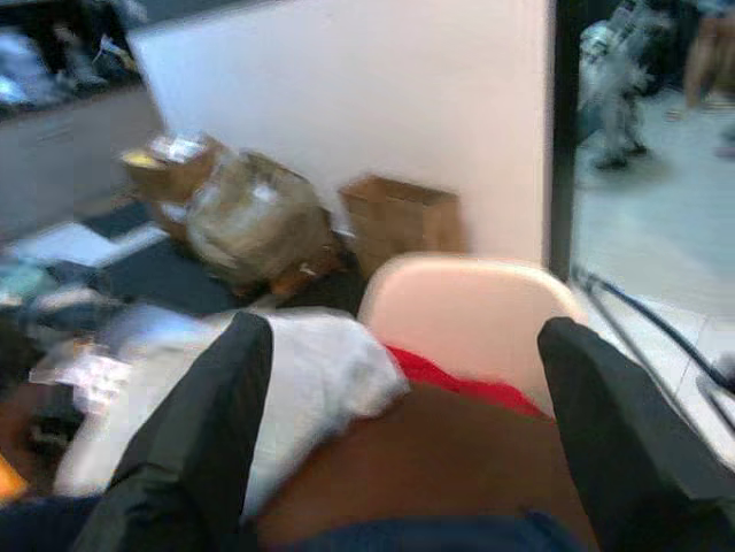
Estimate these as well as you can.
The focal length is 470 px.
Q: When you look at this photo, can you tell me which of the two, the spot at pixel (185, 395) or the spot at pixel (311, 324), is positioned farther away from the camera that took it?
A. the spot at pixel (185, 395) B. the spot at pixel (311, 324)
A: B
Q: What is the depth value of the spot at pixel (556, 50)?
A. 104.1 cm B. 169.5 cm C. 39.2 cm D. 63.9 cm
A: A
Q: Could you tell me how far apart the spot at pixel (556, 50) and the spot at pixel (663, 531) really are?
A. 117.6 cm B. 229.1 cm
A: A
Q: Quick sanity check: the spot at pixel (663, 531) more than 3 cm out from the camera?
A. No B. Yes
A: B
